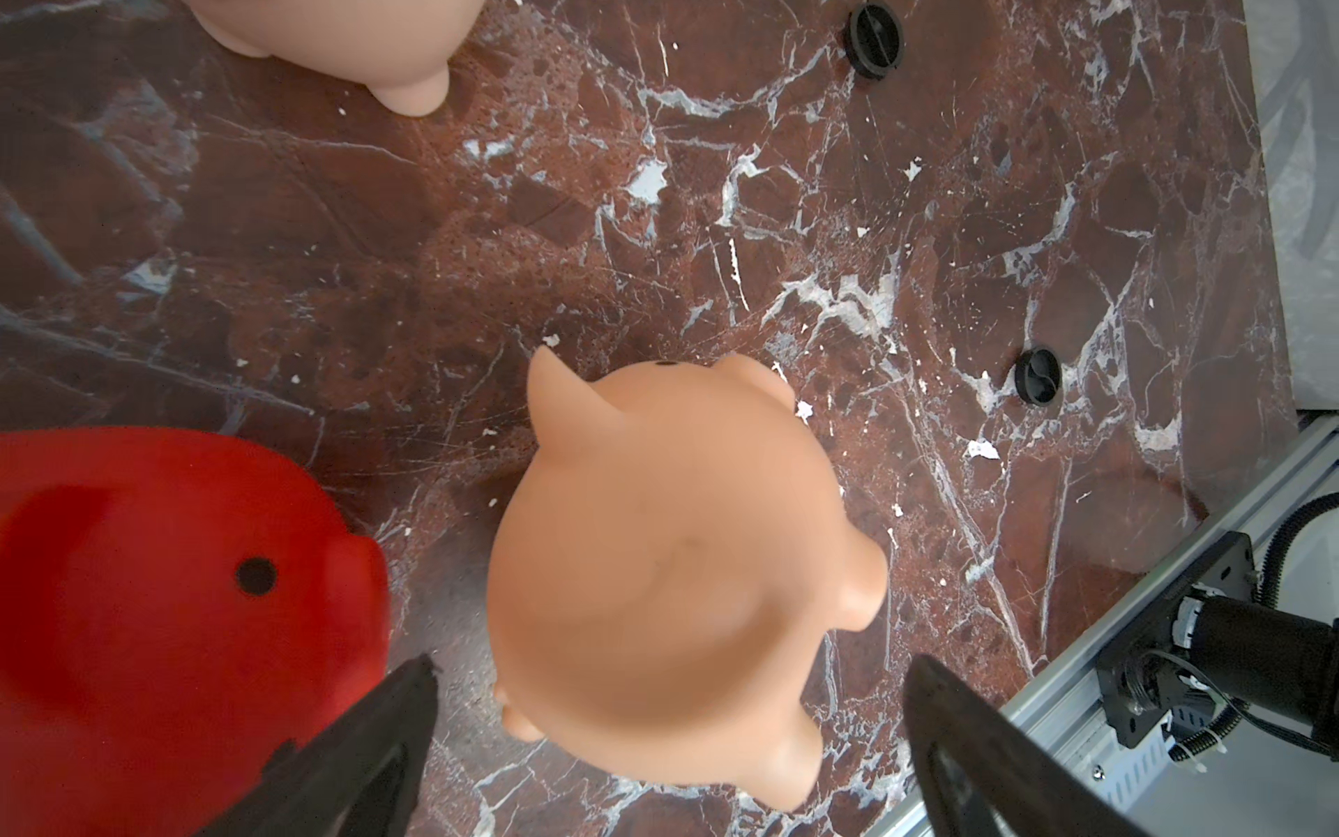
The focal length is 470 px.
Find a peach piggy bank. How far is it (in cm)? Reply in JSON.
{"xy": [681, 565], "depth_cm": 10.6}
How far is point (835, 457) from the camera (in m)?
0.24
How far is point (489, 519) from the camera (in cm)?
18.5
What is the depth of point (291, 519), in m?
0.11
